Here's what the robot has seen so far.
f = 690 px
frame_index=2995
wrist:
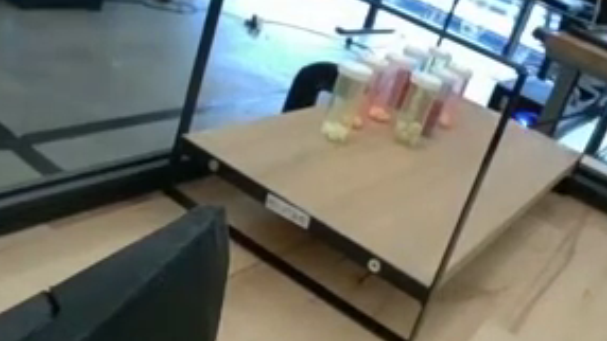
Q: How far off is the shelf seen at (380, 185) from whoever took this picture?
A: roughly 0.51 m
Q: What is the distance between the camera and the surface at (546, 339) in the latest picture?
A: roughly 0.47 m
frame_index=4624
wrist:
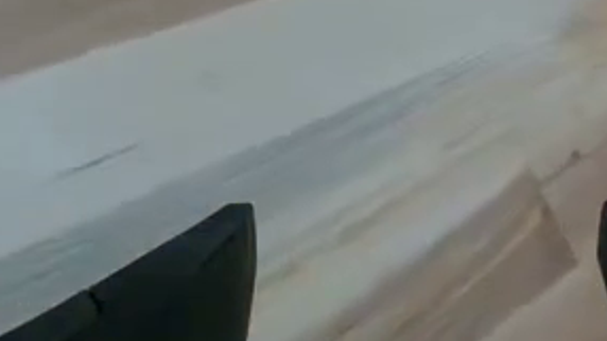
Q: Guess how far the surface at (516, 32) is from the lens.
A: roughly 0.27 m
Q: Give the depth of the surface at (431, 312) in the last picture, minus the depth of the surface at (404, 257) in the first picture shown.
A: -0.19 m
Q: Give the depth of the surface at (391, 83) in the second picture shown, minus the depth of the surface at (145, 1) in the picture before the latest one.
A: -3.29 m
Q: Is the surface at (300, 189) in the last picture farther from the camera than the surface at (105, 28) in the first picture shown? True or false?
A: false
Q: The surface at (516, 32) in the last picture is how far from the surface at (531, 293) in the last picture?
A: roughly 0.10 m
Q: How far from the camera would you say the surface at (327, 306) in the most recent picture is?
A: roughly 0.21 m
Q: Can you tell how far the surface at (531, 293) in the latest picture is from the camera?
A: roughly 0.24 m
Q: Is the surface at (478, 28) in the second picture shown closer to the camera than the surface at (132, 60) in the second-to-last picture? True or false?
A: true
